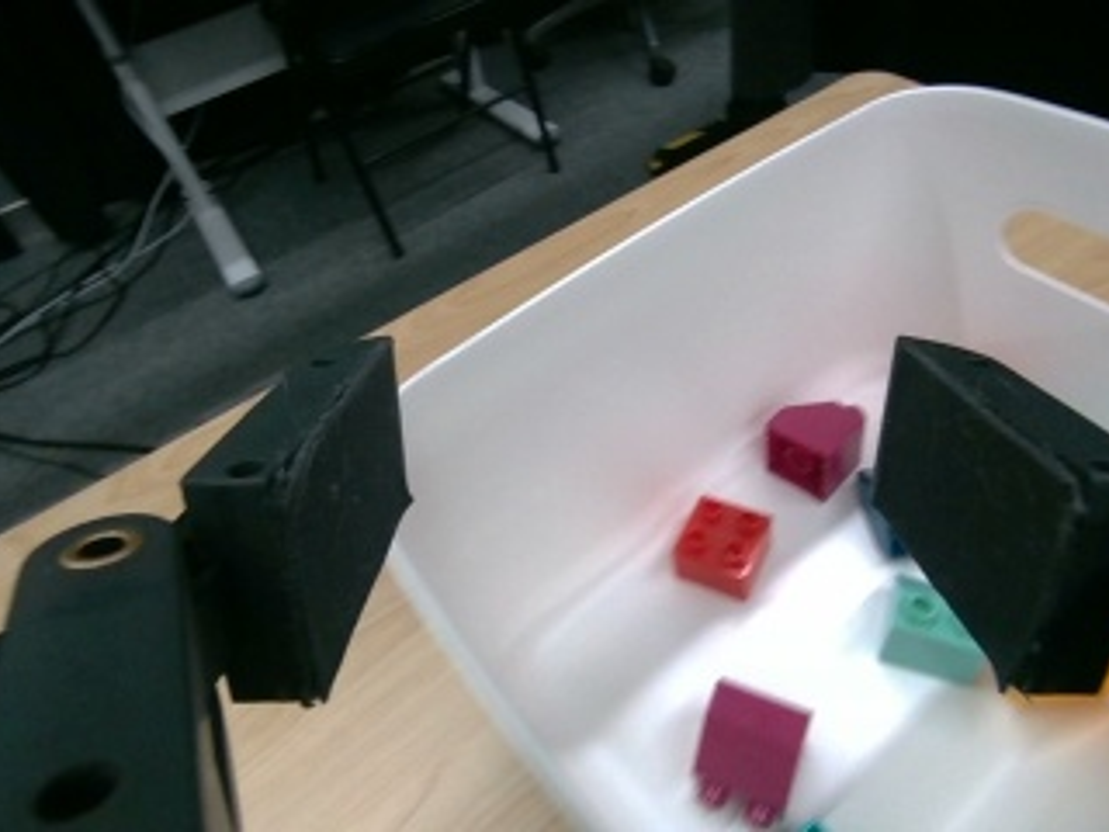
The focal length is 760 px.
If I add a logo on one half, which half keeps it off the magenta block at (x=816, y=428), right or left?
Left.
Suppose a robot drags the teal block at (x=927, y=646) a little to the left. Relative to the image, is that toward the centre or away from the centre?
Toward the centre.
In a y-up frame laid over the photo, is the y component of the offset vector from the magenta block at (x=816, y=428) toward the teal block at (x=927, y=646) positive or negative?
Negative.
